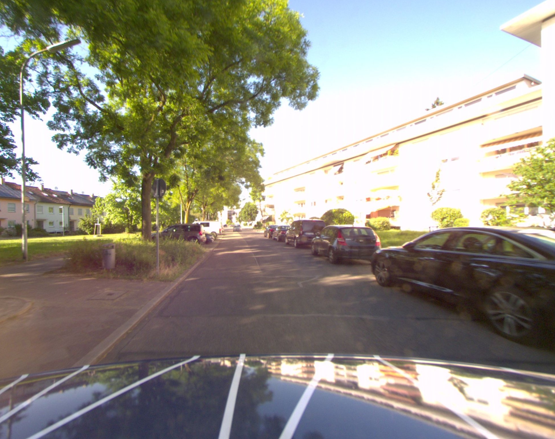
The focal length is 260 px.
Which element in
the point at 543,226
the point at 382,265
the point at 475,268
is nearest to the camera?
the point at 475,268

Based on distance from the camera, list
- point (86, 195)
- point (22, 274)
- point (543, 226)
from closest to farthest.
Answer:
point (22, 274), point (543, 226), point (86, 195)

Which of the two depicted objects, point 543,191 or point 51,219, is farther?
point 51,219

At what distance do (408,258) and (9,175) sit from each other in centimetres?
1782

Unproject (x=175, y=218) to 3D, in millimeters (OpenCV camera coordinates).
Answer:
(-24299, -303, 58119)

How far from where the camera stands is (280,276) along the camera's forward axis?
338 inches

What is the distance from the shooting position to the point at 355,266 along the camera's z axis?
36.2ft

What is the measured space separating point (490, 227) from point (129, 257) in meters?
29.0

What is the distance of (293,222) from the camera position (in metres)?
52.4

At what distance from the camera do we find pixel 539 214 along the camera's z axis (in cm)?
2623

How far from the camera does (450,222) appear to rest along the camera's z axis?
29.4 metres

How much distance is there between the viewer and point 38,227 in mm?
38748

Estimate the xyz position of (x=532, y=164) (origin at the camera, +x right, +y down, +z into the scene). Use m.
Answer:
(18.89, -4.09, 22.64)

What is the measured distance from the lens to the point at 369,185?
41390 mm

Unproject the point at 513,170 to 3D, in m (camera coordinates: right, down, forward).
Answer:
(21.05, -4.40, 26.97)

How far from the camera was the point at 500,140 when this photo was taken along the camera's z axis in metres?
27.2

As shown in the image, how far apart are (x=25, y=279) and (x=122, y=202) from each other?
36431 millimetres

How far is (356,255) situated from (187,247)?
7.13m

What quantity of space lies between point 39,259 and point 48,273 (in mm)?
3551

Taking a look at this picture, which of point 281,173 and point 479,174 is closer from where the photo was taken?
point 479,174

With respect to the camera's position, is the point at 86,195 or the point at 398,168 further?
the point at 86,195

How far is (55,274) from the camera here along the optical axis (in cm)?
761

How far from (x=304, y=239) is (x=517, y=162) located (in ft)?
73.2
